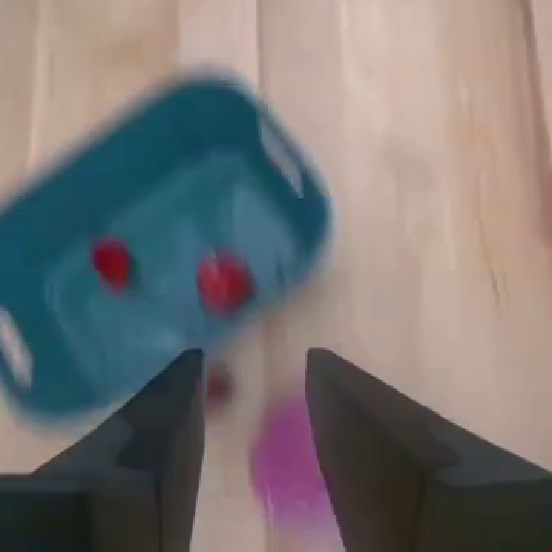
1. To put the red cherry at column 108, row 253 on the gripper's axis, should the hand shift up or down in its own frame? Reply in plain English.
It's down.
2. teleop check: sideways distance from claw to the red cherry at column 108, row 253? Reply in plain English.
Close to 6.7 cm left.
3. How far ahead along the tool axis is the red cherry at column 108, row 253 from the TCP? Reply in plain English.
Around 15.1 cm forward.
